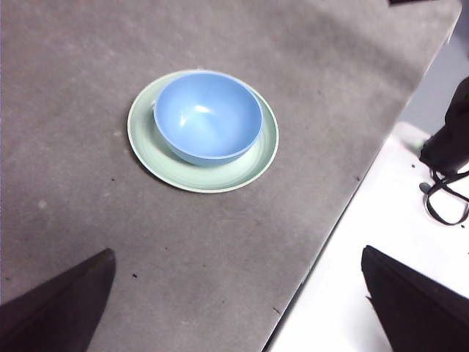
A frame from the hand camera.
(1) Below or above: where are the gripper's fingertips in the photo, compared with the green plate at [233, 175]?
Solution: Below.
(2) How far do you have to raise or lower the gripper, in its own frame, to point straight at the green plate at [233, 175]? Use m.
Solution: Down: 0.080 metres.
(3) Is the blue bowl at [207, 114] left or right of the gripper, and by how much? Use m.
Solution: Left: 0.047 metres.
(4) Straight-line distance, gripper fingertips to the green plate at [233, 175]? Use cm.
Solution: 31.2 centimetres.
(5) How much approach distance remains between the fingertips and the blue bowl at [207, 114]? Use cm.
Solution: 37.2 centimetres.
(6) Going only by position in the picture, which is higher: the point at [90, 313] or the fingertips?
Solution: The fingertips.
